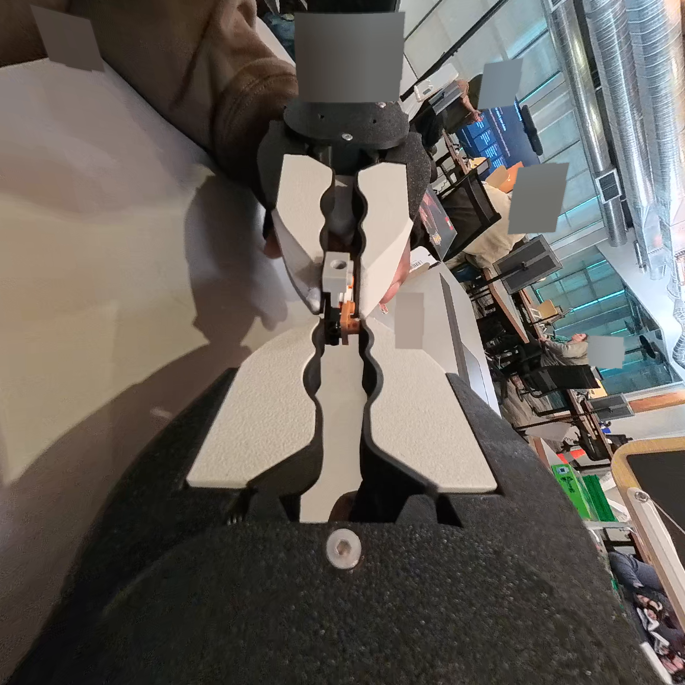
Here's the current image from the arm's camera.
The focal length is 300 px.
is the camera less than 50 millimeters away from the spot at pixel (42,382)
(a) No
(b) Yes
a
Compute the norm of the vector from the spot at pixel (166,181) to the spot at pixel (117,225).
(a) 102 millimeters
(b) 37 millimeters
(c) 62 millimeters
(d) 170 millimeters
c
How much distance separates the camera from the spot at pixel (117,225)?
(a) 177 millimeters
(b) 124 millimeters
a
